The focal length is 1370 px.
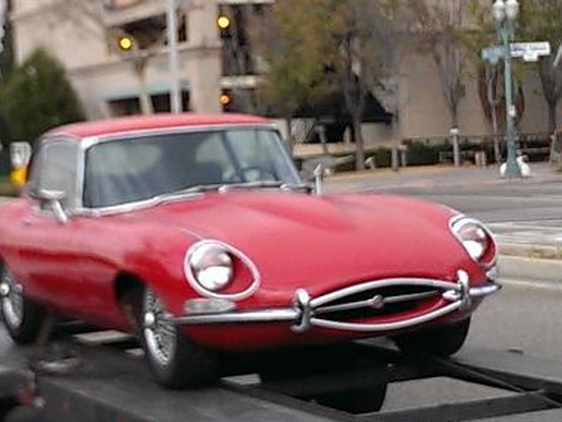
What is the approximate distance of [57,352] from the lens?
7727 millimetres

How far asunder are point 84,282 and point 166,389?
1.18m

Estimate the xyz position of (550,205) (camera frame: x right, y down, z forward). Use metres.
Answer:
(5.26, -0.10, 26.95)

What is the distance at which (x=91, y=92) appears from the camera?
73.5 metres

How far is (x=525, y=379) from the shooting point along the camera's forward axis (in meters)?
6.37

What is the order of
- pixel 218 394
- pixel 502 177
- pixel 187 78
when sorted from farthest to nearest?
pixel 187 78 > pixel 502 177 > pixel 218 394

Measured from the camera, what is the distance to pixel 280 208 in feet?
22.6

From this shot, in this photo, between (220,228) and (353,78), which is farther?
(353,78)

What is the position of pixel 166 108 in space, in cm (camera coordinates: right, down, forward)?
(-619, -555, 7414)

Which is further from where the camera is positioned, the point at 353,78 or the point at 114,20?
the point at 114,20

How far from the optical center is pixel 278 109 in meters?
52.7

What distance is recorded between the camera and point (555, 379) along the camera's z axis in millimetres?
6205

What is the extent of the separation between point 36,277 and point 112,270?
4.65 ft

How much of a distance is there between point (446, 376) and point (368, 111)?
52.5m

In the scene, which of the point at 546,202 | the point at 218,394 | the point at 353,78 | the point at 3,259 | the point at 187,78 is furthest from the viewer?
the point at 187,78

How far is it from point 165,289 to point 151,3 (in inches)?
2299

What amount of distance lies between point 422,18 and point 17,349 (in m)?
43.7

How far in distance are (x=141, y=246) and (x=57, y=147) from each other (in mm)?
1933

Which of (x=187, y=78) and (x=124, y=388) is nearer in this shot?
(x=124, y=388)

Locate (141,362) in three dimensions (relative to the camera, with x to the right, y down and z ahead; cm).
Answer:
(-74, 81, 729)

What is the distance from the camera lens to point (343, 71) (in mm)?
51439

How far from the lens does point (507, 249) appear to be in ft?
55.8

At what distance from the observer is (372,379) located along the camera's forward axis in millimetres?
6720
